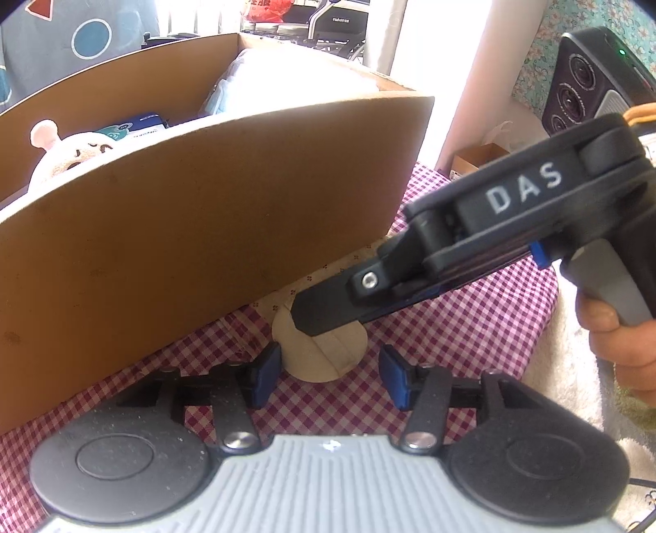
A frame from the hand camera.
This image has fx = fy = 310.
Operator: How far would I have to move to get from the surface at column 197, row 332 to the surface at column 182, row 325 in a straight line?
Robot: They're about 1.7cm apart.
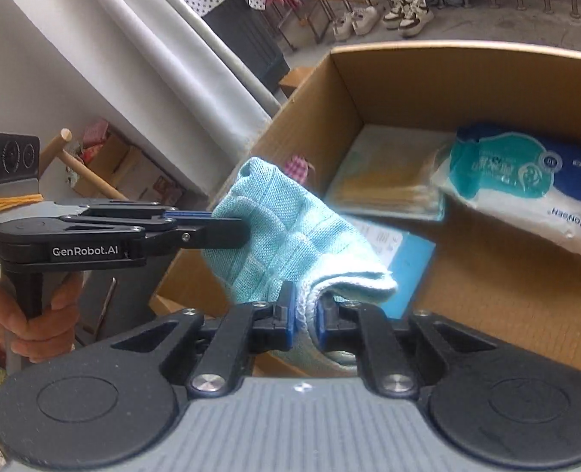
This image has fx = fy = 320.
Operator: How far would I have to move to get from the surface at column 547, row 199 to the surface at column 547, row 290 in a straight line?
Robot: They're about 7.0cm apart.
